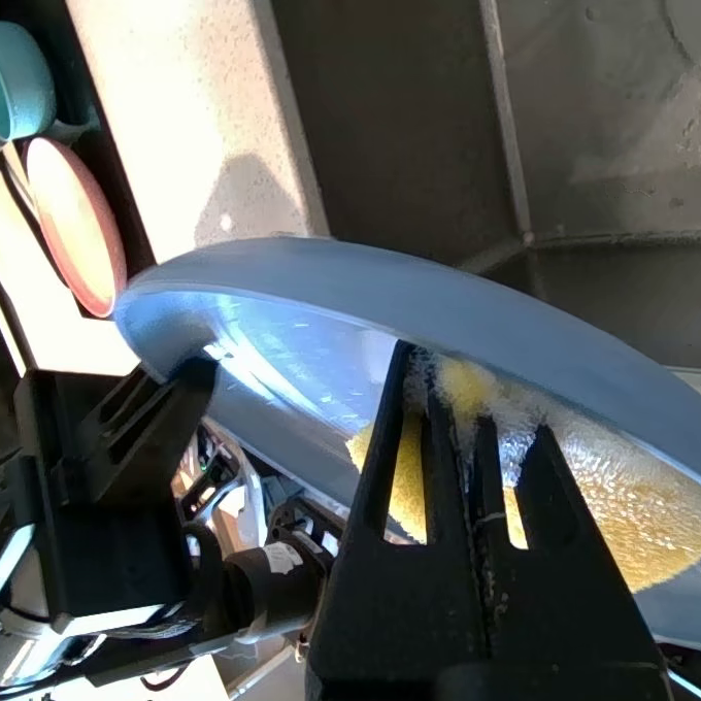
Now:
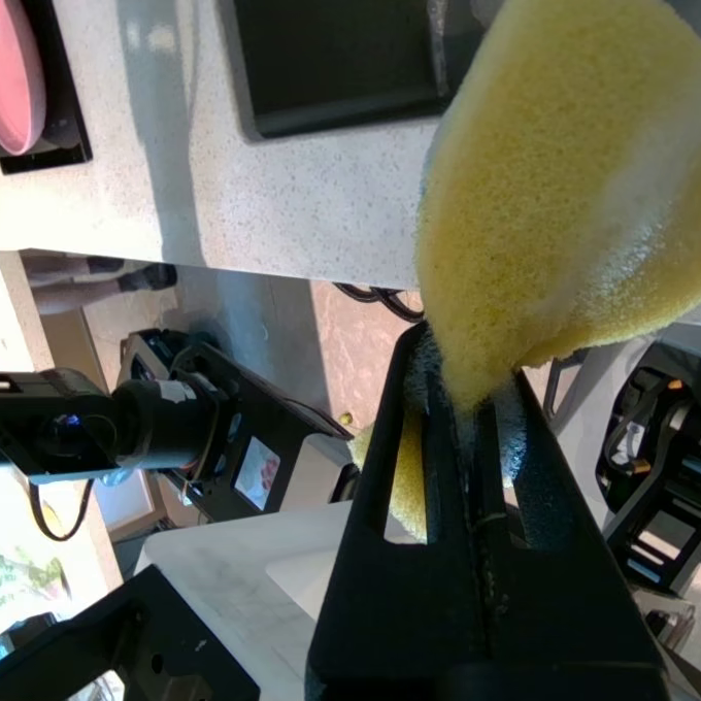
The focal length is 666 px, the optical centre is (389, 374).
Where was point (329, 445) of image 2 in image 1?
hidden
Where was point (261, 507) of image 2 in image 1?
hidden
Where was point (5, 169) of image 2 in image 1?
[83, 313]
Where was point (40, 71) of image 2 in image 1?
[119, 244]
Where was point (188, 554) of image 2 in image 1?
out of view
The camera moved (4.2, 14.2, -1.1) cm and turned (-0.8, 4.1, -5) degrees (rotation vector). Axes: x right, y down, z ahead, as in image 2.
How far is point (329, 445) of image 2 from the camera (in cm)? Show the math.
Match in image 1: hidden, so can't triangulate
Depth ≈ 57.4 cm
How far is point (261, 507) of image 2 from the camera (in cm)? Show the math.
Match in image 1: hidden, so can't triangulate
Depth ≈ 63.3 cm
